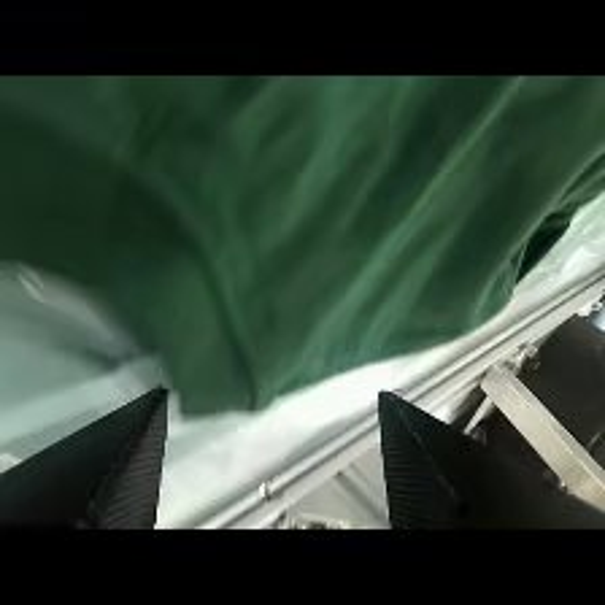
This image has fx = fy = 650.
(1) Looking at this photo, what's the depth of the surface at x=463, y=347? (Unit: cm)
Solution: 39.3 centimeters
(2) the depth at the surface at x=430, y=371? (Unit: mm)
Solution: 379 millimeters
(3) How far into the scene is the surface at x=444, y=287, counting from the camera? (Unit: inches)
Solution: 10.8 inches
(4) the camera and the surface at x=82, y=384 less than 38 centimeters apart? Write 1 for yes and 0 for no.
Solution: 1
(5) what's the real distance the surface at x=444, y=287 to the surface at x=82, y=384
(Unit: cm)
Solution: 16.6 centimeters
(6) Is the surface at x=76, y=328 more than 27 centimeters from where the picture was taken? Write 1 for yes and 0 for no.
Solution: 0
